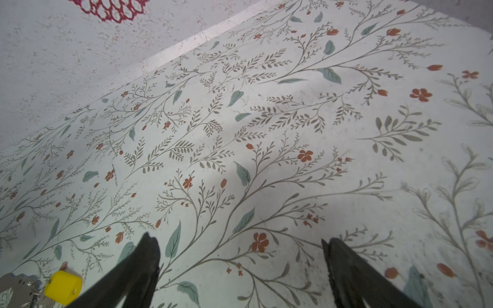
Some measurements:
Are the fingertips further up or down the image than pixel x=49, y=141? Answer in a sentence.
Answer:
The fingertips are further down in the image.
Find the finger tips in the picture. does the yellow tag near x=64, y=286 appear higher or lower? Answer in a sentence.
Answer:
The yellow tag near x=64, y=286 is lower in the picture.
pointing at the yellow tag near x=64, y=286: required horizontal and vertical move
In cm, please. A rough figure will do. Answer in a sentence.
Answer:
Jog 20 centimetres left and 12 centimetres down.
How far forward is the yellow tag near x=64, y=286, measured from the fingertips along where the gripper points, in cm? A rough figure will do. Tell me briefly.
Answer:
About 5 centimetres, forward only.
